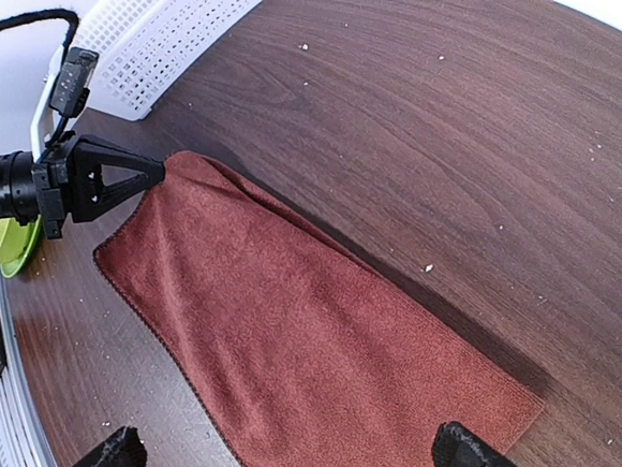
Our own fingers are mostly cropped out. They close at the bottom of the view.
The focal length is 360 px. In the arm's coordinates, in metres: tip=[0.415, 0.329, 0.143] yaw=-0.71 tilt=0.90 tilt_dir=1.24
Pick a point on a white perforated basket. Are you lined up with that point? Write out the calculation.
White perforated basket: at (146, 42)
Going straight down, the gripper lands at: (375, 422)
Error right in the picture ≈ -0.174 m
Error up in the picture ≈ 0.351 m
Picture right, in the arm's axes = (cos(yaw), sin(yaw)) = (cos(-0.71), sin(-0.71)) = (0.758, -0.652)
Picture up, in the arm's axes = (-sin(yaw), cos(yaw)) = (0.652, 0.758)
Move = error right * picture right + error up * picture up = -0.174 * (0.758, -0.652) + 0.351 * (0.652, 0.758) = (0.097, 0.380) m
New position = tip + move = (0.415, 0.329) + (0.097, 0.380) = (0.512, 0.709) m
Distance to move = sqrt(0.097^2 + 0.380^2) = 0.392 m
Lined up (within 0.02 m)? 0.392 >= 0.02, so no
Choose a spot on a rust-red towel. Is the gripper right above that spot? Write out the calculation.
Rust-red towel: at (327, 378)
Going straight down, the gripper lands at: (375, 422)
Error right in the picture ≈ -0.027 m
Error up in the picture ≈ 0.027 m
Picture right, in the arm's axes = (cos(yaw), sin(yaw)) = (cos(-0.71), sin(-0.71)) = (0.758, -0.652)
Picture up, in the arm's axes = (-sin(yaw), cos(yaw)) = (0.652, 0.758)
Move = error right * picture right + error up * picture up = -0.027 * (0.758, -0.652) + 0.027 * (0.652, 0.758) = (-0.003, 0.038) m
New position = tip + move = (0.415, 0.329) + (-0.003, 0.038) = (0.412, 0.367) m
Distance to move = sqrt((-0.003)^2 + 0.038^2) = 0.038 m
Lined up (within 0.02 m)? 0.038 >= 0.02, so no
